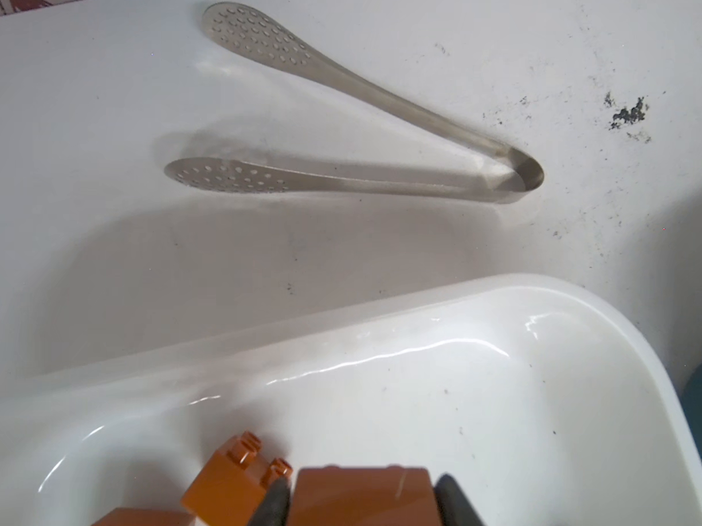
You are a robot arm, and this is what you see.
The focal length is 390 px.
Figure out whether point (174, 495) or point (324, 129) is nearer the camera.

point (174, 495)

Point (175, 455) vs point (6, 146): is the first one farther from the camera? Write 1 for yes and 0 for no.

0

distance camera point (532, 311)
Give it in inches. Digits only.

5.4

Please report the distance between the lens and point (366, 452). Give it in inches. Digits only.

6.6

What's the z-distance of point (91, 273) from the camera in inches? Digits only.

7.0

